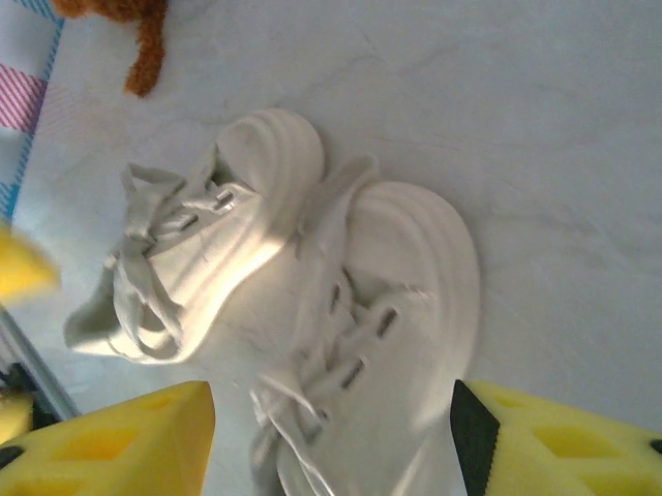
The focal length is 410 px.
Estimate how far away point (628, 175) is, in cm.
20.0
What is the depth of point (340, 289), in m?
0.23
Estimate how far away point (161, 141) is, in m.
0.42
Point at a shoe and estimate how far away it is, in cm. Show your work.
Pixel: (201, 231)
Endpoints: (129, 204), (258, 268)
Size in the image = √((258 - 129)² + (268 - 204)²) = 144 px
Real size ≈ 10.2 cm
Distance = focal length · real size / size in the image = 410 · 10.2 / 144 = 29.0 cm
